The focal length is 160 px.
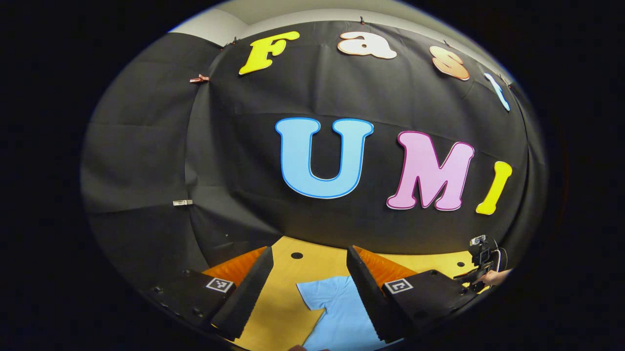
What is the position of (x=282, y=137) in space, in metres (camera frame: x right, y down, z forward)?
(-0.116, -0.164, 0.529)

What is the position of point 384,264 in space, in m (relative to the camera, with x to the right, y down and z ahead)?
(0.054, 0.078, 0.099)

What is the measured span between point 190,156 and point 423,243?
1199 millimetres

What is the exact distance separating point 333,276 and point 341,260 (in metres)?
0.121

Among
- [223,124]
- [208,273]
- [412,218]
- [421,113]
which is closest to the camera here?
[208,273]

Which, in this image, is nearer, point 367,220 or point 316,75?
point 316,75

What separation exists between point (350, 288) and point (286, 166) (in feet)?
1.843

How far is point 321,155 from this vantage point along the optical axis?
519mm

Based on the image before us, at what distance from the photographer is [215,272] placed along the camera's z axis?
7.9 cm

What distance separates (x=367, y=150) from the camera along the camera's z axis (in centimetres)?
47.6

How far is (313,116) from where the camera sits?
48.7 centimetres

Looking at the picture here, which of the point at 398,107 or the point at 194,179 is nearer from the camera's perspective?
the point at 398,107

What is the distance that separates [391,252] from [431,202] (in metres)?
0.348

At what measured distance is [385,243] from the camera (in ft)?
1.944

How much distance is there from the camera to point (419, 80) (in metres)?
0.350

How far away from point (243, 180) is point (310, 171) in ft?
1.008

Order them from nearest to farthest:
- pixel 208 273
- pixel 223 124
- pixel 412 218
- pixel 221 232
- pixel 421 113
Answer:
pixel 208 273 < pixel 421 113 < pixel 412 218 < pixel 223 124 < pixel 221 232

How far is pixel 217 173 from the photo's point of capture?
64.1 cm

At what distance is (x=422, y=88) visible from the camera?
359 millimetres

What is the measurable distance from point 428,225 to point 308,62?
0.868m

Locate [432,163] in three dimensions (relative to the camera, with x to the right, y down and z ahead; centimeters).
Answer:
(39.3, -6.1, 42.2)

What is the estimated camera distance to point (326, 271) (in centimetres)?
53.8
